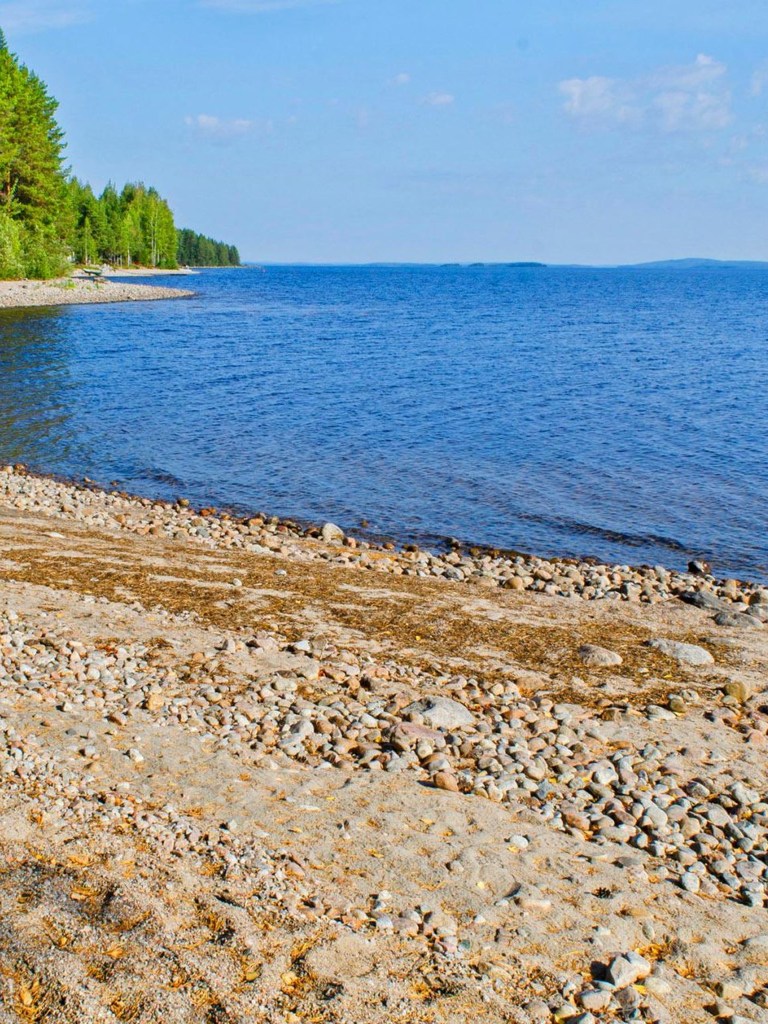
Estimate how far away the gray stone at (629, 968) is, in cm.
567.6
